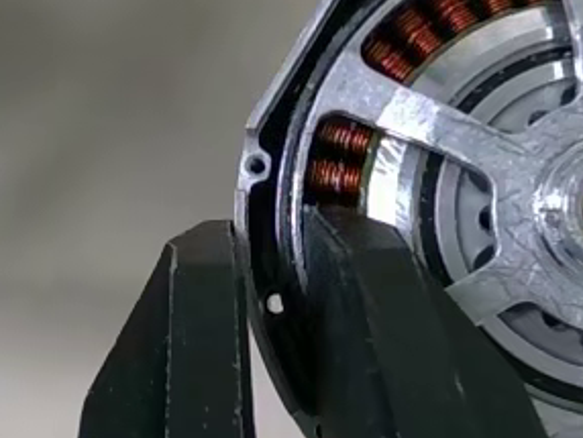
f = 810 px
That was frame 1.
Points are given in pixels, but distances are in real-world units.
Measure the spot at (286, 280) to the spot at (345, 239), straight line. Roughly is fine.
1 cm
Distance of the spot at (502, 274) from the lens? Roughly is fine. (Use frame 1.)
10 cm
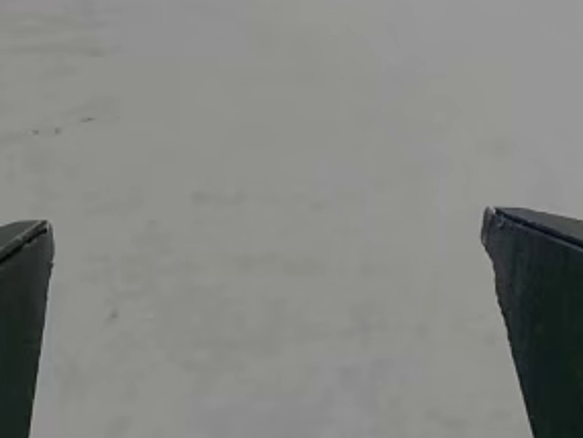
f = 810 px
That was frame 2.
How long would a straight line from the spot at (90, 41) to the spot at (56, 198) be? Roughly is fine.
6 cm
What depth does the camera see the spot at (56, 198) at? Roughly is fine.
17 cm
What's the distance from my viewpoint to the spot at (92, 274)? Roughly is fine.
17 cm
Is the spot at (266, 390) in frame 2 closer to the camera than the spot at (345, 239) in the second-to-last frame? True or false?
False
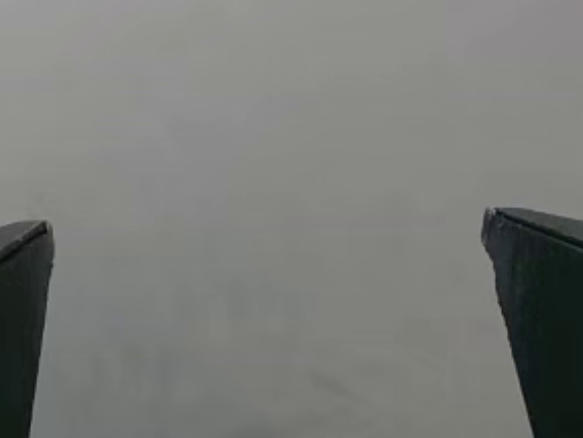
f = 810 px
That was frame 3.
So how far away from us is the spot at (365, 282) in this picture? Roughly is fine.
17 cm
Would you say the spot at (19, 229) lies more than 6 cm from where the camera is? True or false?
True
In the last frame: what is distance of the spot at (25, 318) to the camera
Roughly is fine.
9 cm
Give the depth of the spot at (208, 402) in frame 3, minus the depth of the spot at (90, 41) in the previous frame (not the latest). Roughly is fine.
-6 cm
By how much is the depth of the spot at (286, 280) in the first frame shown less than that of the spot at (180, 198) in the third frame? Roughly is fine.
8 cm
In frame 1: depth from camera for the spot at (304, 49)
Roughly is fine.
10 cm
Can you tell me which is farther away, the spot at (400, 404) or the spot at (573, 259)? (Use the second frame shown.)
The spot at (400, 404)
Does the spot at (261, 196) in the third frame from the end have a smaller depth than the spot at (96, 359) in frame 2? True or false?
True
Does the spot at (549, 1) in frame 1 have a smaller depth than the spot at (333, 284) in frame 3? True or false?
True
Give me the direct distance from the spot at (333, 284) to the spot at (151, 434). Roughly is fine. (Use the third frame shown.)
5 cm
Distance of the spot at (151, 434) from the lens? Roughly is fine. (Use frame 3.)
14 cm
